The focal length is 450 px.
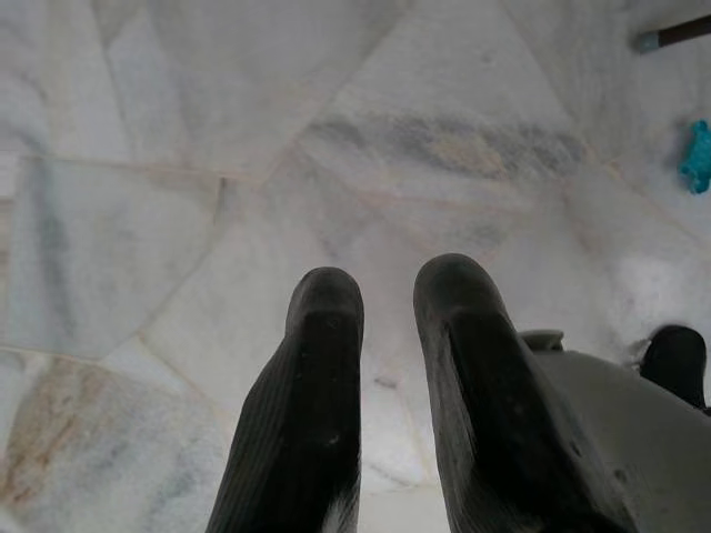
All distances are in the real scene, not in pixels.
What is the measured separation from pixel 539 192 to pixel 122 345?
653 mm

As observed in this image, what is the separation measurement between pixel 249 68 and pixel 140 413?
546 millimetres

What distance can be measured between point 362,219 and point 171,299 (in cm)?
31.3

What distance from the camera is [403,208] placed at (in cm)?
63.2

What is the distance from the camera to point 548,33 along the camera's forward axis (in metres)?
0.606

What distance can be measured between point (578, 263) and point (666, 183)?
15.4 centimetres

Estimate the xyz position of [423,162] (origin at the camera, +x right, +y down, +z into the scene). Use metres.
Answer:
(0.090, -0.146, 0.627)

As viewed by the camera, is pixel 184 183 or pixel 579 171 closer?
pixel 579 171

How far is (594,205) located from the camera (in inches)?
23.76

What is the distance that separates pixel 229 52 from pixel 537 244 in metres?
0.523

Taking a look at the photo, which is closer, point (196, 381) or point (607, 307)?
point (607, 307)

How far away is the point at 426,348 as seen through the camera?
8.9 cm

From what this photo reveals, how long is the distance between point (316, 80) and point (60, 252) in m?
0.476

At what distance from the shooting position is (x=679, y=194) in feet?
1.940

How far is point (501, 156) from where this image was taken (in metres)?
0.615

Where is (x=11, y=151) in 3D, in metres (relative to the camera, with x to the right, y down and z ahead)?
(-0.551, -0.184, 0.704)

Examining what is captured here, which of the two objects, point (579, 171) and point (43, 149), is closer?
point (579, 171)

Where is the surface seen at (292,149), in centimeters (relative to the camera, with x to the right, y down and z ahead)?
(-9.7, -17.1, 64.8)

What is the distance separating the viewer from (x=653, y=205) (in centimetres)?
59.5

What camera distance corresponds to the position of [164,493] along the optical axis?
26.86 inches

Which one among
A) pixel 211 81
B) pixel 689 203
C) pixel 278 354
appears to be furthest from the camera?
pixel 211 81

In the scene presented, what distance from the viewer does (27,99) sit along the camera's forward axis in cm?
70.0

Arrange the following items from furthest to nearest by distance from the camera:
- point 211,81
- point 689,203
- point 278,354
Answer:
1. point 211,81
2. point 689,203
3. point 278,354
